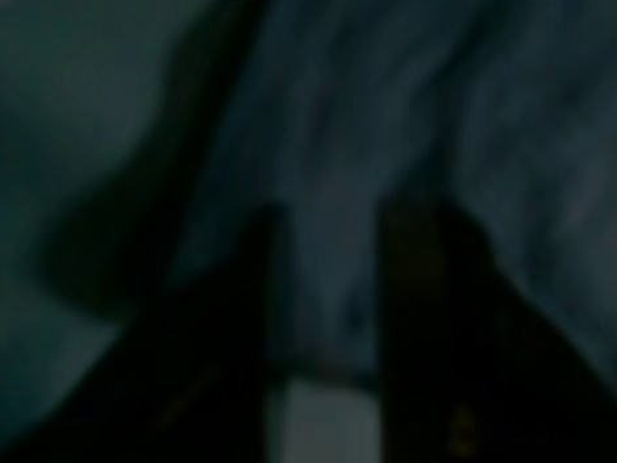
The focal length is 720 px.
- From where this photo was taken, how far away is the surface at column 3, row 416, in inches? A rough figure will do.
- 5 inches
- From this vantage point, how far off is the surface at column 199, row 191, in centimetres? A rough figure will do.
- 14 centimetres
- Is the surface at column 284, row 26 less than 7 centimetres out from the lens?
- no
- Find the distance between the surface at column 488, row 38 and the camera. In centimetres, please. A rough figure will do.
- 18 centimetres
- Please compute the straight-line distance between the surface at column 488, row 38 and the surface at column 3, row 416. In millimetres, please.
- 140 millimetres
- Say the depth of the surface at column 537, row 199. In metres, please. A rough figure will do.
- 0.19 metres
